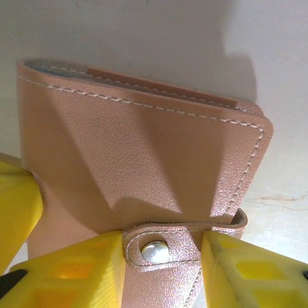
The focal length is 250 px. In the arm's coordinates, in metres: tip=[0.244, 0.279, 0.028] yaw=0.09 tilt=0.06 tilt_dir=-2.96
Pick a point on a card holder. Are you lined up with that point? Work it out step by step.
Card holder: pixel (143, 155)
Spot straight below the gripper: (164, 244)
Offset right in the picture ≈ -0.006 m
Offset up in the picture ≈ 0.039 m
Picture right, in the arm's axes = (cos(yaw), sin(yaw)) = (cos(0.09), sin(0.09)) = (0.996, 0.090)
Picture up, in the arm's axes = (-sin(yaw), cos(yaw)) = (-0.090, 0.996)
Move = offset right × picture right + offset up × picture up = -0.006 × (0.996, 0.090) + 0.039 × (-0.090, 0.996) = (-0.009, 0.038) m
Target = tip + move = (0.244, 0.279) + (-0.009, 0.038) = (0.235, 0.317) m
Length of the move = √((-0.009)² + 0.038²) = 0.039 m
Lined up (within 0.02 m)? 0.039 ≥ 0.02, so no
